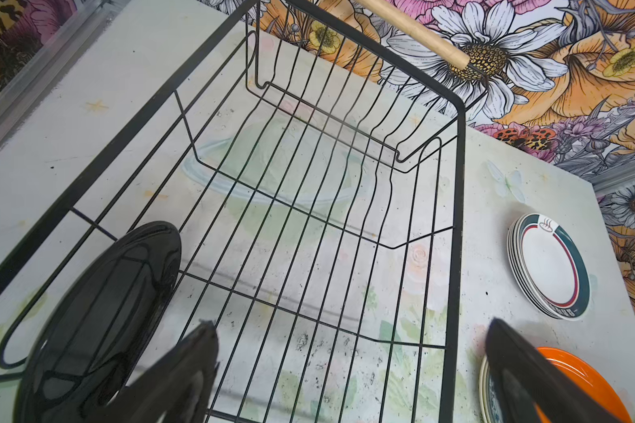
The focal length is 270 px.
Horizontal alignment with the black plate @ <100, 326> requires moving which way, left or right? Reply in plain English.
=> Left, I think.
Advance the TCP 28 inches along its approach direction: would it remain short of the dish rack @ <300, 170>?
=> no
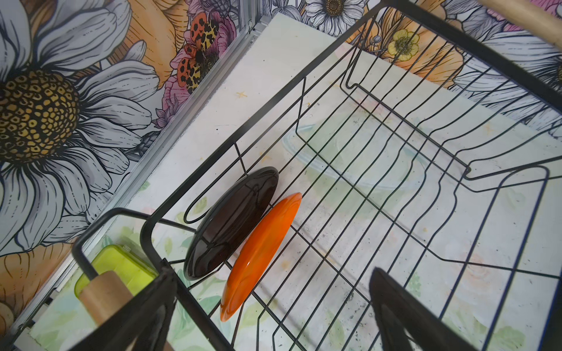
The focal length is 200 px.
Horizontal alignment with the dish rack @ <416, 172> requires moving which way, left or right? Reply in plain English.
=> Right, I think.
Advance the TCP 2.1 inches along its approach direction: would it remain short of the orange plate @ <260, 247>?
=> yes
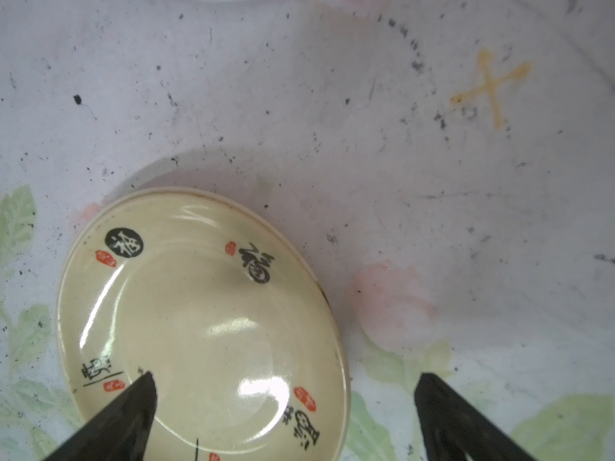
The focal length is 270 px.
Horizontal alignment with the cream plate @ <192, 298> requires moving which way, left or right? Reply in plain English.
=> Left, I think.
Advance the TCP 4.1 inches along its approach direction: would it remain short of the cream plate @ <192, 298>?
=> no
